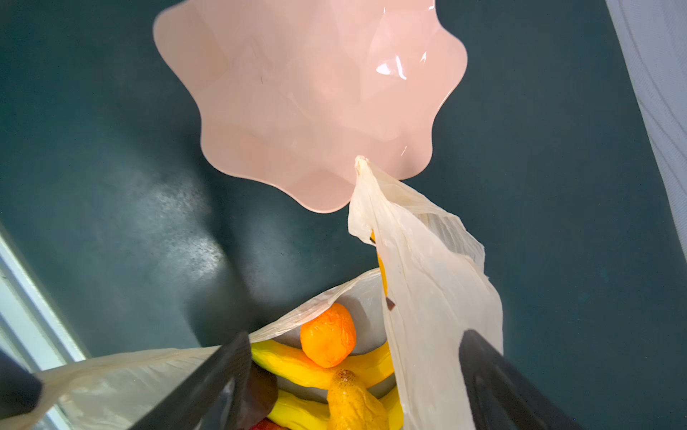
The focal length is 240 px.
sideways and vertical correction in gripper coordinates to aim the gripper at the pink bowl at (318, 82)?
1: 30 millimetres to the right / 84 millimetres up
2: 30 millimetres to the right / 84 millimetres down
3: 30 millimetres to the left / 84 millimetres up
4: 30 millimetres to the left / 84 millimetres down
3

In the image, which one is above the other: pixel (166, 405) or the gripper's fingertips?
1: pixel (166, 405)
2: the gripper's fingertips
2

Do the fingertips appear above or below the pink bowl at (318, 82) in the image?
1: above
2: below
2

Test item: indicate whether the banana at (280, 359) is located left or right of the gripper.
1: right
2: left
2

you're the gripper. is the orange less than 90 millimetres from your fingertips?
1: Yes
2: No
2

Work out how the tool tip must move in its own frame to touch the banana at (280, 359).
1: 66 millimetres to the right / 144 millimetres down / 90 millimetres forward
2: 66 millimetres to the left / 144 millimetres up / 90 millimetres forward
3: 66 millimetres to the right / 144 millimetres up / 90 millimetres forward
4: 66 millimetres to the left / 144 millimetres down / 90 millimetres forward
4

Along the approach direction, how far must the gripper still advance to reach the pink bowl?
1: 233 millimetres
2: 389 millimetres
1

